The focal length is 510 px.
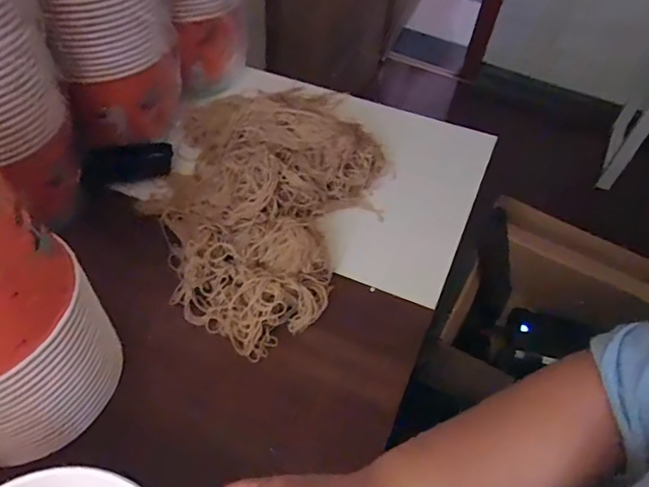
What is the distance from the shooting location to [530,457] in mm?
341

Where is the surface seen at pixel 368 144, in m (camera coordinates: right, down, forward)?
(0.060, -0.137, 0.713)

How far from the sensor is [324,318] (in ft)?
1.830

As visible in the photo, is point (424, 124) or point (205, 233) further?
point (424, 124)

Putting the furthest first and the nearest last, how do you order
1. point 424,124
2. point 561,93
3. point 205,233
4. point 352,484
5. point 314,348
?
point 561,93, point 424,124, point 205,233, point 314,348, point 352,484

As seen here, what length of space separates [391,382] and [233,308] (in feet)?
0.590

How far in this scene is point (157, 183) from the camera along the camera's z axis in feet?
2.213

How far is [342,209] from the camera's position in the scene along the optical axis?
2.151ft

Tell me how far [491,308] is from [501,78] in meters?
1.658

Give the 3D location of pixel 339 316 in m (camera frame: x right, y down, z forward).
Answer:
(0.016, 0.080, 0.562)

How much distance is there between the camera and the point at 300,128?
63.6 centimetres

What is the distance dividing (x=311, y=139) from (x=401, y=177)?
0.141m

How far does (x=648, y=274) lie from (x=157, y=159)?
2.493 feet

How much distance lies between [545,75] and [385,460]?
223.3 centimetres

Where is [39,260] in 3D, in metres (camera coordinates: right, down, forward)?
(-0.207, 0.012, 0.373)

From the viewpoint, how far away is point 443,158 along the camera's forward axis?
0.871 meters

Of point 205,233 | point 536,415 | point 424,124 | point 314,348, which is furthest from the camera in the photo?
point 424,124

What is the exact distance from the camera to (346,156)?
2.163ft

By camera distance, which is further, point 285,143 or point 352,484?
point 285,143

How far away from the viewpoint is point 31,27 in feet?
1.556

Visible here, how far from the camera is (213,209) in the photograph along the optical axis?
60.8 centimetres

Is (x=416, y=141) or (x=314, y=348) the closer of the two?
(x=314, y=348)

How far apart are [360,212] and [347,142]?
90 mm
